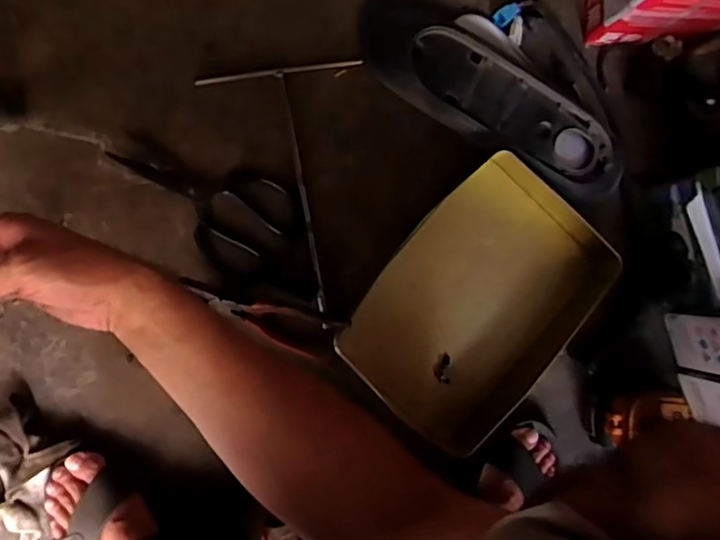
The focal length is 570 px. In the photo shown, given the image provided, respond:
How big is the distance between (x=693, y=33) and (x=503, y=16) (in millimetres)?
245

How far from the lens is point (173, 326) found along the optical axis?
0.386 m

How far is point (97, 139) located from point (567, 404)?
0.648m

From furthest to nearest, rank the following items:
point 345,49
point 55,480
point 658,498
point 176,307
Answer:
point 345,49 > point 55,480 > point 176,307 > point 658,498

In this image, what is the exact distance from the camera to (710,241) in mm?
637

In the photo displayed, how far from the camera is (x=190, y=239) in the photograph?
0.640 m

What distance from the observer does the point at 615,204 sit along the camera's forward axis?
0.732 meters

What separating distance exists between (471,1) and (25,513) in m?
0.783

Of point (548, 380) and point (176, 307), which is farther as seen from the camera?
point (548, 380)

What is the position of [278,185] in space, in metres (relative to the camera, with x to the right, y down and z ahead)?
(-0.095, -0.098, 0.656)

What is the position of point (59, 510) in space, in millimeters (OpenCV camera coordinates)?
(-316, 253, 596)

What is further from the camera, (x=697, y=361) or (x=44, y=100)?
(x=697, y=361)

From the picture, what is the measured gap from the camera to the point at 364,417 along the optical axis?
0.400 meters

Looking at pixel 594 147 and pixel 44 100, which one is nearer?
pixel 44 100

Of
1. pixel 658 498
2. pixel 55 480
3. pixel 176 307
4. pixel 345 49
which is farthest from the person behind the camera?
pixel 345 49

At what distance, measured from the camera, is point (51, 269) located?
1.171 feet

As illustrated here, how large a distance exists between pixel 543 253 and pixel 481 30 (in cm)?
28.1

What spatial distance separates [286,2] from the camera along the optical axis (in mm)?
663

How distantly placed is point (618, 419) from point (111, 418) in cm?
58.3

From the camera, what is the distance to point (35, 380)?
620 millimetres

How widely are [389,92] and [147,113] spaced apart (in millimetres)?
278

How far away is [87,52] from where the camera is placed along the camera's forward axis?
62.8 centimetres

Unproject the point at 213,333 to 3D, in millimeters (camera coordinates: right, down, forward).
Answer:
(-101, 44, 391)
